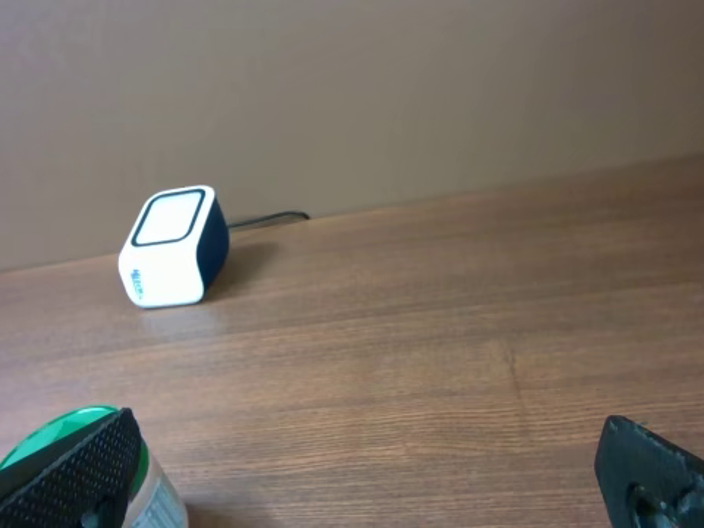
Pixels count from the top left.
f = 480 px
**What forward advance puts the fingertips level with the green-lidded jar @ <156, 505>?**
around 0.085 m

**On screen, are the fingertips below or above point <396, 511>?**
above

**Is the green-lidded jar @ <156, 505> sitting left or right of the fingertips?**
left

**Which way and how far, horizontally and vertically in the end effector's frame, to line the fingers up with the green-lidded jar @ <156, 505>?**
0.102 m left, 0.128 m down

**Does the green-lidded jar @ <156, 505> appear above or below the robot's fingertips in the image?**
below

